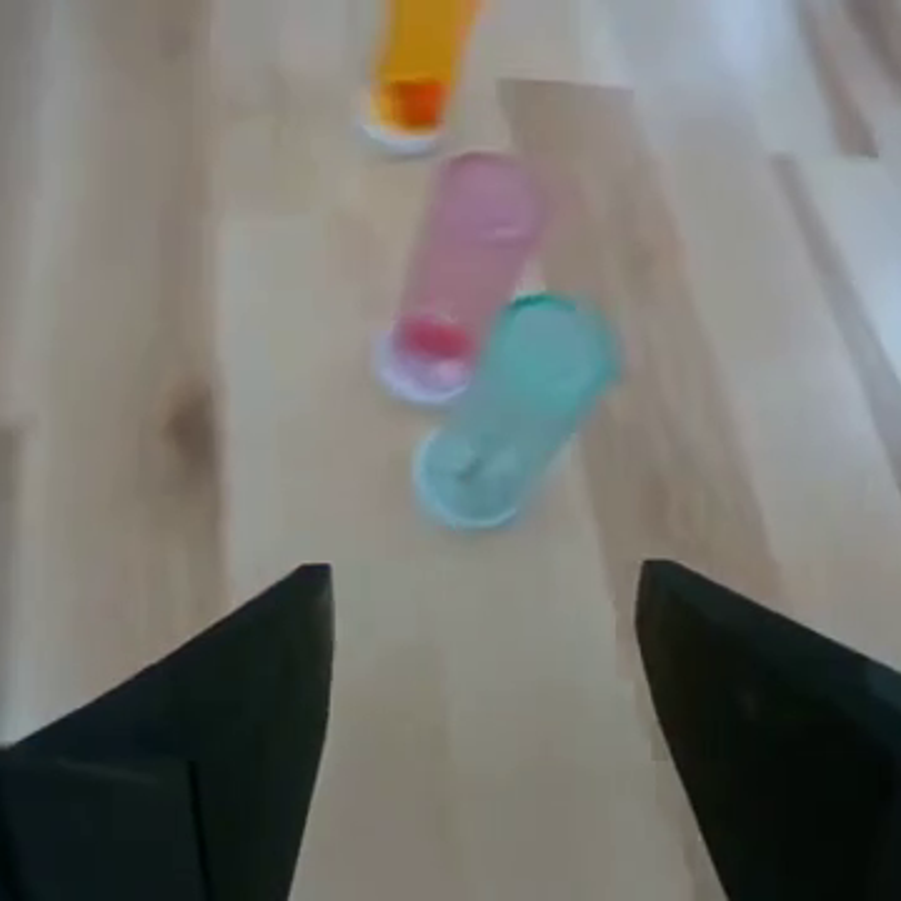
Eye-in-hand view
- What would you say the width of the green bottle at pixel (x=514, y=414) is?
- 0.8 in
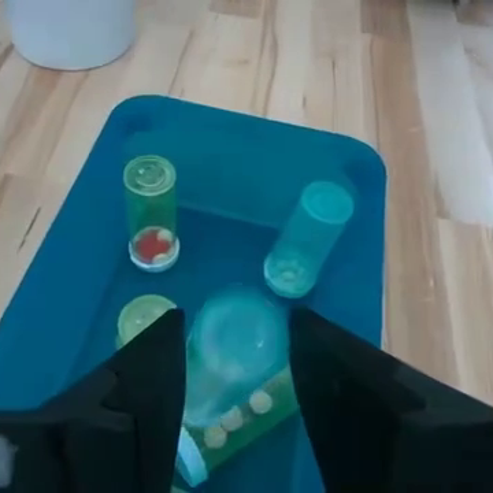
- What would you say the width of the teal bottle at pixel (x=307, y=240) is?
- 0.9 in
